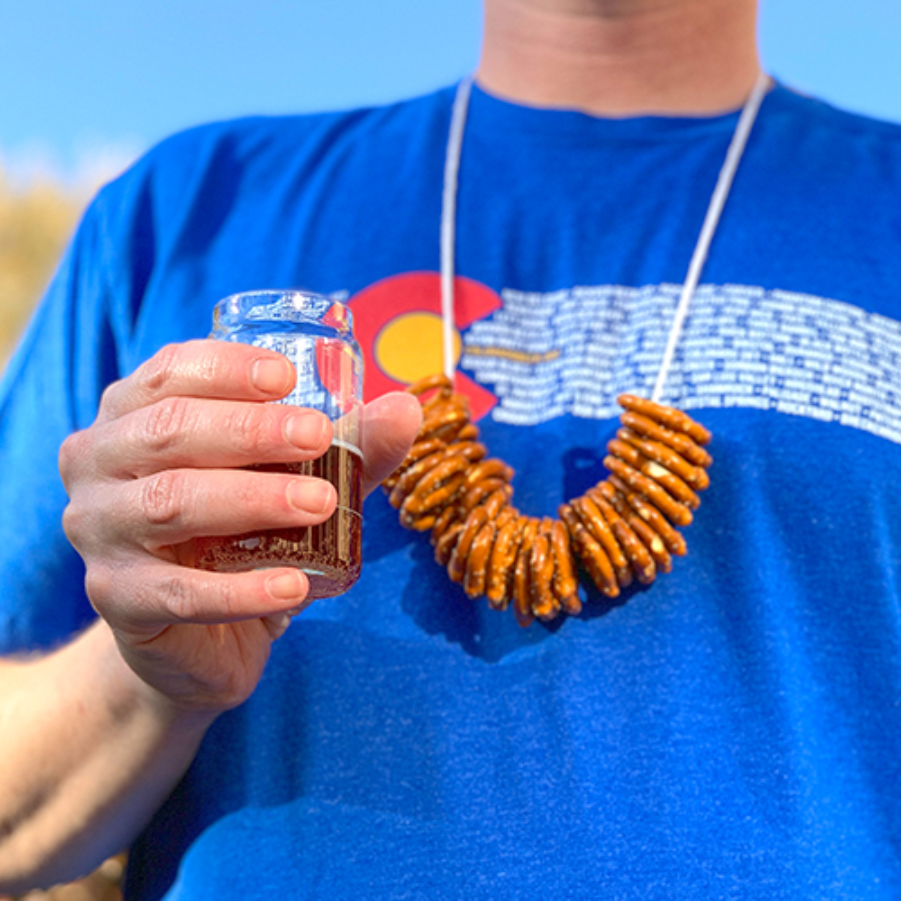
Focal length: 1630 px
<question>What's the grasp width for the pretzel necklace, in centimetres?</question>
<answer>11.8</answer>
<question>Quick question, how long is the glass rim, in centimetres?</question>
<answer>4.8</answer>
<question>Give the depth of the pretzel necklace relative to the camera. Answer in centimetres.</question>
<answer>62.5</answer>
